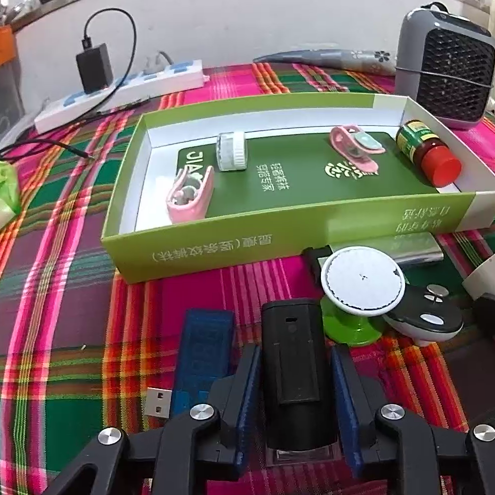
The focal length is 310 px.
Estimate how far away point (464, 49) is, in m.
0.206
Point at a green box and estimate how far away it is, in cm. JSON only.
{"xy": [150, 253], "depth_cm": 13.4}
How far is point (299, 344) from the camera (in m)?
0.113
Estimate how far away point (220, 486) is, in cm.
9.5
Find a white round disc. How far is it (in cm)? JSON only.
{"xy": [362, 280], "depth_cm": 11.8}
